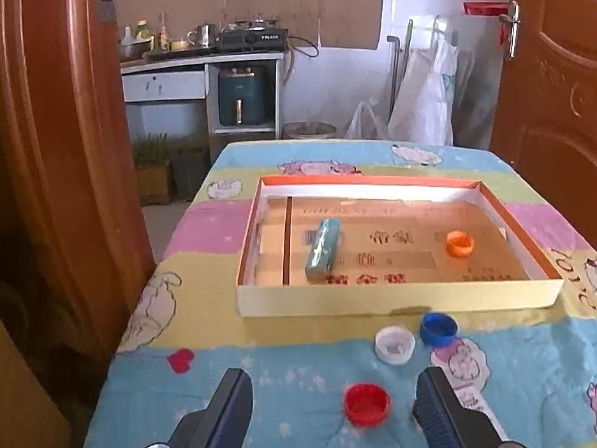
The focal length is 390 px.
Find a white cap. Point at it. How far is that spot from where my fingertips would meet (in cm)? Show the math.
Where the fingertips would meet: at (336, 377), depth ≈ 13.1 cm
White cap: at (395, 343), depth ≈ 29.8 cm
Ahead = object depth − fingertip depth = 29.8 − 13.1 = 16.7 cm
Right of the fingertips ≈ 4.6 cm
Down from the fingertips ≈ 1.8 cm
Distance = √(ahead² + right² + down²) = √(16.7² + 4.6² + 1.8²) = 17.4 cm
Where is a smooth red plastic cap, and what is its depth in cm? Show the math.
Location: (367, 404)
Opposite edges: (342, 405), (390, 405)
Apparent size = 390 − 342 = 48 px
True size ≈ 3.2 cm
Depth = focal length × true size / apparent size = 390 × 3.2 / 48 = 26.0 cm
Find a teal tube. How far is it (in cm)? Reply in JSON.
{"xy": [322, 247], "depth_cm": 38.3}
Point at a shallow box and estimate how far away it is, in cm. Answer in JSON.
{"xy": [398, 303], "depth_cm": 32.5}
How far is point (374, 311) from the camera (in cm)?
32.7
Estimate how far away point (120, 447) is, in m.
0.209
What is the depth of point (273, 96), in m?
1.709
